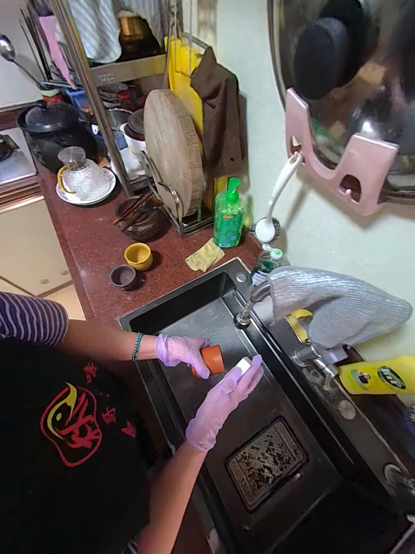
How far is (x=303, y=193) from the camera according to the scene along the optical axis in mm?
472

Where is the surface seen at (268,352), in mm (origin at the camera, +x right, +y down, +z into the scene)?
(235, 292, 804)

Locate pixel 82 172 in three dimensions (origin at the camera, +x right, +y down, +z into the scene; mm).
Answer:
(-473, -396, 792)

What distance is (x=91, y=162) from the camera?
0.809 metres

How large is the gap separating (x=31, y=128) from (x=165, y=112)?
0.581m

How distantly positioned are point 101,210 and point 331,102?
0.797m

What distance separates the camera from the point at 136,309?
2.126 ft

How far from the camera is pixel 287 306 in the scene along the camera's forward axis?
0.316 metres

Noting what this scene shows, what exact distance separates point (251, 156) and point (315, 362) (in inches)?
21.59

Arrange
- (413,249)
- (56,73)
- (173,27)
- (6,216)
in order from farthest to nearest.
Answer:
(6,216), (56,73), (173,27), (413,249)

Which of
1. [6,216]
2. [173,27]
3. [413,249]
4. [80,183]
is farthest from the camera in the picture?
[6,216]

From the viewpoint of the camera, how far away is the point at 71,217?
31.45 inches

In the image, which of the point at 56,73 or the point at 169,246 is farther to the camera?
the point at 56,73

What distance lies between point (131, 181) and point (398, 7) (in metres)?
0.775

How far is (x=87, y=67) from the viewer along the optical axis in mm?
527

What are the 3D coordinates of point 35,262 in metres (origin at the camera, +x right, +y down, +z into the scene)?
(-1.040, -0.090, 1.260)

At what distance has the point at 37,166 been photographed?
86.7 cm

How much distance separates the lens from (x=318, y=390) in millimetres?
571

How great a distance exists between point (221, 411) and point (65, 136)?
1.058 meters

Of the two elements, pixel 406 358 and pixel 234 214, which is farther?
pixel 234 214

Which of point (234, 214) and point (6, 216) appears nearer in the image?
point (234, 214)

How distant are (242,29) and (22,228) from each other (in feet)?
4.376

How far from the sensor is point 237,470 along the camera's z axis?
627 millimetres
